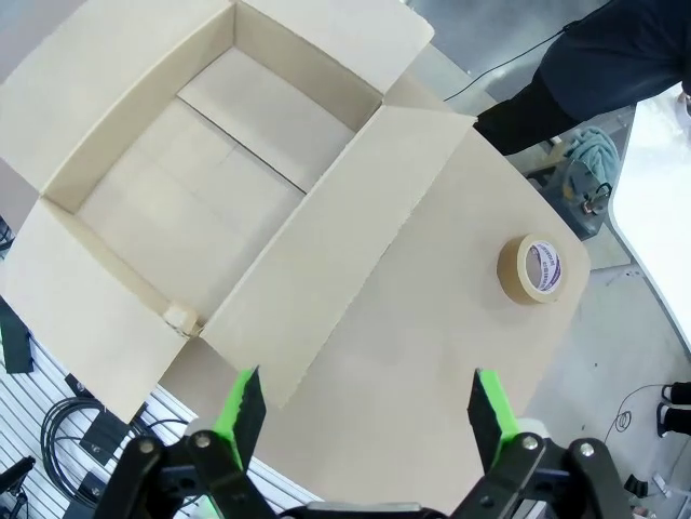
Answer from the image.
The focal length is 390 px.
Prompt: How far are the box located at column 206, row 162 and the spot at column 305, row 325 from each other (inches)? Digits only.
Response: 11.3

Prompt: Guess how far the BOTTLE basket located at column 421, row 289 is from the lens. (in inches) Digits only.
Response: Not visible

